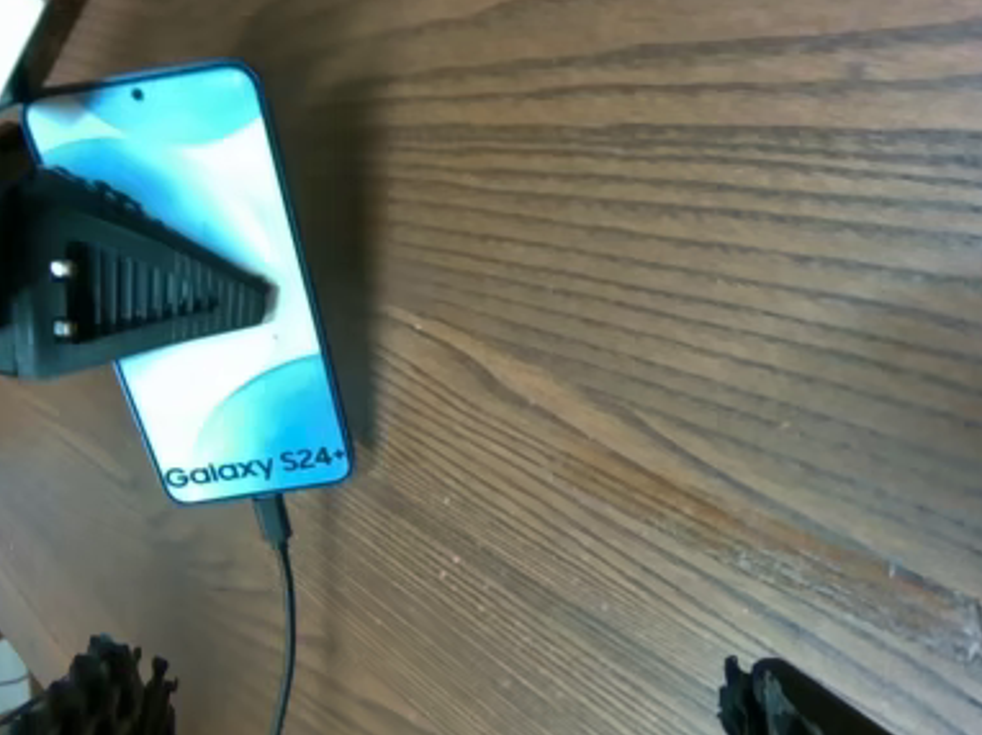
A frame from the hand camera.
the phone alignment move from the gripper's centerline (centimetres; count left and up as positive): 9, 4
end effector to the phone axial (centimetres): 20
